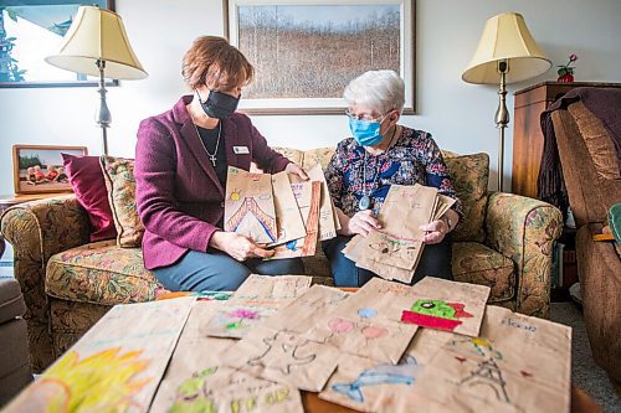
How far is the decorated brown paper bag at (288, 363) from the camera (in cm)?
58.9
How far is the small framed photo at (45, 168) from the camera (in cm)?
191.3
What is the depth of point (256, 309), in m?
0.804
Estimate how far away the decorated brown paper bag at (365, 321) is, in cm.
66.1
